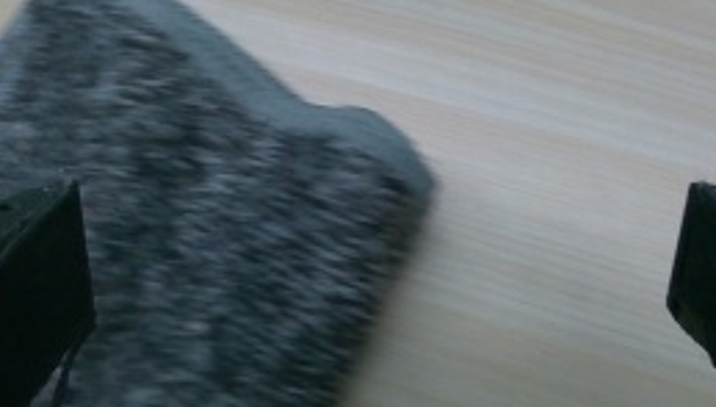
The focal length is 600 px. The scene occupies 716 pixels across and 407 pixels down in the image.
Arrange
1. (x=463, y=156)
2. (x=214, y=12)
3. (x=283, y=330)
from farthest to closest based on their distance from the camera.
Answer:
(x=214, y=12)
(x=463, y=156)
(x=283, y=330)

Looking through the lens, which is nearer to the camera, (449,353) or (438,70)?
(449,353)

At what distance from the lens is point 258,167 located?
0.486 feet

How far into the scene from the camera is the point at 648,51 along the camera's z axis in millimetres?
173

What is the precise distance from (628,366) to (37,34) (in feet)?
0.594

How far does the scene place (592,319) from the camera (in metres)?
0.143

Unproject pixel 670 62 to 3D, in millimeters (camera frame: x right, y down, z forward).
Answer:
(88, -40, 172)

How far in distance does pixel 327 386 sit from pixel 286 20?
0.109 metres

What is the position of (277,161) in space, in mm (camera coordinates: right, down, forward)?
(-20, -10, 148)

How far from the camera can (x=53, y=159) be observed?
0.158 metres

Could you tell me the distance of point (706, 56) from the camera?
172mm

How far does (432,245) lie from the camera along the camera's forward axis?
5.94 inches

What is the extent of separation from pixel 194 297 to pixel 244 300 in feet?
0.040

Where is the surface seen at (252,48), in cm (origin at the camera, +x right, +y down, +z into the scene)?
(-3.2, -4.7, 17.8)

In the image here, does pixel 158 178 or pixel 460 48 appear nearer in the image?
pixel 158 178

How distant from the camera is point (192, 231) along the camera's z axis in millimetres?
146

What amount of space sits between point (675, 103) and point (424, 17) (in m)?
0.074

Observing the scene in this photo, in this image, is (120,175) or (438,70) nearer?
(120,175)

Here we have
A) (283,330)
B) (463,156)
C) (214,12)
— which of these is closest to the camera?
(283,330)

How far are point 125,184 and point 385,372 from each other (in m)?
0.079

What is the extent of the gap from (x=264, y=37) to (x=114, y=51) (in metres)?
0.044

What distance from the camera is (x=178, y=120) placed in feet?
0.509

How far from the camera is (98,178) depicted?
0.501 ft
